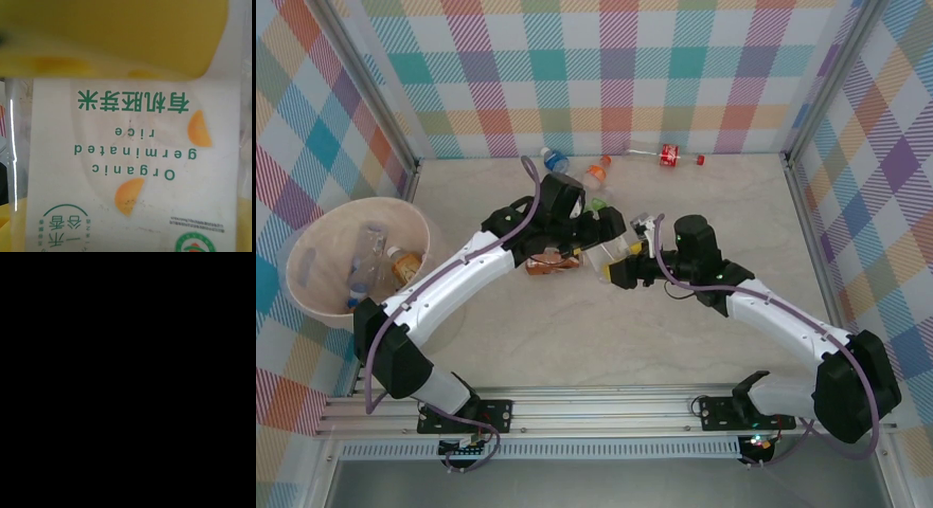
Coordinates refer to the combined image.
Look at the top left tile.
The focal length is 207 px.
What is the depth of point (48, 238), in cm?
6.0
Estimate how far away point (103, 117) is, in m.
0.06
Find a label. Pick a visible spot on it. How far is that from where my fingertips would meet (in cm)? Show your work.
Where the fingertips would meet: pixel (128, 204), depth ~ 9.3 cm
Label: pixel (133, 158), depth ~ 5.8 cm
Ahead = object depth - fingertip depth = 5.8 - 9.3 = -3.5 cm
Right of the fingertips ~ 0.1 cm
Down from the fingertips ~ -2.6 cm
Total distance = sqrt(ahead**2 + right**2 + down**2) = sqrt((-3.5)**2 + 0.1**2 + (-2.6)**2) = 4.4 cm
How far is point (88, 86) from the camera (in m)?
0.06
